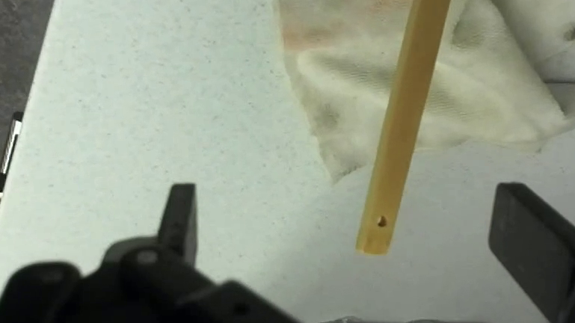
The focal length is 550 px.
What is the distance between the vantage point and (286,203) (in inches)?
19.97

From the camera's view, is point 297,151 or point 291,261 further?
point 291,261

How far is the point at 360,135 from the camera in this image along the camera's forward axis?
1.459ft

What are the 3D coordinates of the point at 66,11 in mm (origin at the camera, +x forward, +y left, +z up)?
(359, 152, 103)

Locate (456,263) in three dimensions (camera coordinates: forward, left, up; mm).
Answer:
(576, -168, -102)

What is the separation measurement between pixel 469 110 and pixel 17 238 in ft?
1.41

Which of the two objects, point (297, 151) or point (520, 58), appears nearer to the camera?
point (520, 58)

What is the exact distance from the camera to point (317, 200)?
0.51 meters

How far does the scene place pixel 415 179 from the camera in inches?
19.30

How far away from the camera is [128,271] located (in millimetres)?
111

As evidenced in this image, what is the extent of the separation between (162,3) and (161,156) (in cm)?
14.4

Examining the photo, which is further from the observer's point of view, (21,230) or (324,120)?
(21,230)

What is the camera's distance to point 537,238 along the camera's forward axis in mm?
142

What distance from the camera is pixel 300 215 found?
1.703ft

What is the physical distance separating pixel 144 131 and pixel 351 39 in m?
0.18

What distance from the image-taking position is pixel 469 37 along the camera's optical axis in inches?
13.88

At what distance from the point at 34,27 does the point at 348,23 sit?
1221 millimetres

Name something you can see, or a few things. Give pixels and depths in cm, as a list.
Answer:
- spoon handle [417, 63]: 24.8 cm
